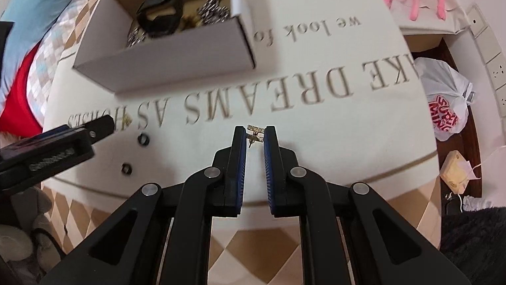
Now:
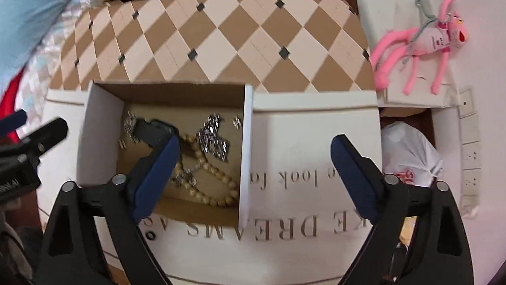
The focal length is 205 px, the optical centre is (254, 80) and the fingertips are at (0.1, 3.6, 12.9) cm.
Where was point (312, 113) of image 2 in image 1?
out of view
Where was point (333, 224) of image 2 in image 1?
[366, 78]
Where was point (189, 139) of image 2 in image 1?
[190, 17]
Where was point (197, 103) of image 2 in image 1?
out of view
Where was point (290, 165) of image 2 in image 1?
[294, 20]
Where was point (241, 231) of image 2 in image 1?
[252, 100]
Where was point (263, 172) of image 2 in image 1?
[267, 29]
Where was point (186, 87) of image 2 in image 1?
out of view
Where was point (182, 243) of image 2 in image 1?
[180, 136]
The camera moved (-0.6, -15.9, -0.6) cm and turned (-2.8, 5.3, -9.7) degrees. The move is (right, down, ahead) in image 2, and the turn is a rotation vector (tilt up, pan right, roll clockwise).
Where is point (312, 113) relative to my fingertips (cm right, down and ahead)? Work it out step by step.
Match in image 1: out of view, so can't triangulate
Depth: about 22.9 cm
Right of the camera: about 6.8 cm
Down from the camera: about 3.9 cm
From the fingertips = (right, down, depth) - fingertips = (6.8, 3.9, 22.9) - (0.1, 3.6, 12.9) = (6.7, 0.3, 10.0) cm
Between the fingers? no
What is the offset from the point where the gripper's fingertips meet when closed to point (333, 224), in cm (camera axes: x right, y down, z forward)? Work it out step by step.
Match in image 1: (366, 78)
Lens distortion: too large to triangulate
Depth: about 17.7 cm
Right of the camera: about 9.0 cm
Down from the camera: about 16.5 cm
From the fingertips = (right, down, depth) - fingertips = (9.0, 16.5, 17.7) - (0.1, 3.6, 12.9) = (8.9, 12.9, 4.8) cm
Between the fingers? no
